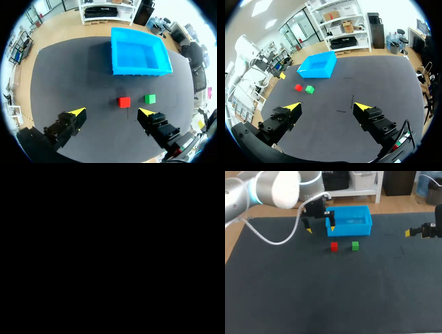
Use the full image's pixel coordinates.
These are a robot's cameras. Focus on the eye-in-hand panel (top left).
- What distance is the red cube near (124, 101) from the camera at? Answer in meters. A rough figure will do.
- 0.20 meters
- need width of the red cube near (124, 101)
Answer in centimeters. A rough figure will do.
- 3 centimeters
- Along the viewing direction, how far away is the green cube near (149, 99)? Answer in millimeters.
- 208 millimeters
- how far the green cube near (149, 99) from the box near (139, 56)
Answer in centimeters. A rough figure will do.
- 17 centimeters
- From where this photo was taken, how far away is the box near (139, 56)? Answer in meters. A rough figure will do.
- 0.26 meters
